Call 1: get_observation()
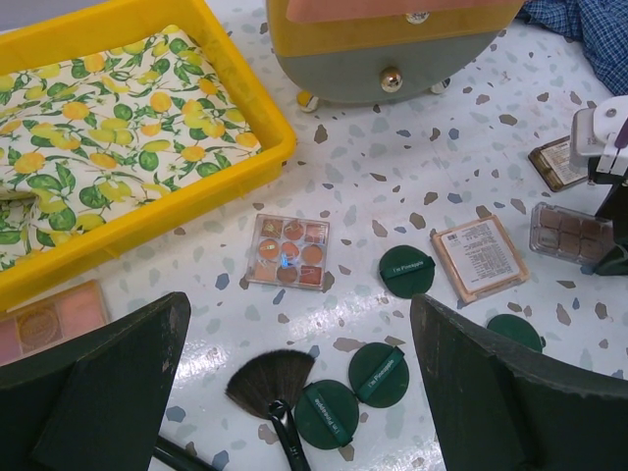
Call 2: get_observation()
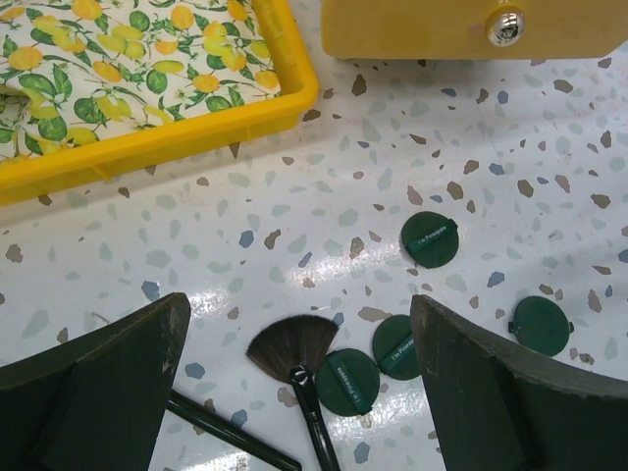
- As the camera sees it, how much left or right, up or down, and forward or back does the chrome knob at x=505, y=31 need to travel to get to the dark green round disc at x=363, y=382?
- 8.0 centimeters to the left, 24.3 centimeters down and 7.0 centimeters forward
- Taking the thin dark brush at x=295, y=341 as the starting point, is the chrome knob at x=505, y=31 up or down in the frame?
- up
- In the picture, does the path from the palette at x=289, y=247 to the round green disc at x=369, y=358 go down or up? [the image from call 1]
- down
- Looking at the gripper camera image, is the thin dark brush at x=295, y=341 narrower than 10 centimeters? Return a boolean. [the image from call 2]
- true
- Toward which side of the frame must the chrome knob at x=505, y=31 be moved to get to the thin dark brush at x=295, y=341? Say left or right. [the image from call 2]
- left
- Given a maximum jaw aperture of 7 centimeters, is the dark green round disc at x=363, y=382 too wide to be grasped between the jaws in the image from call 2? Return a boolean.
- false
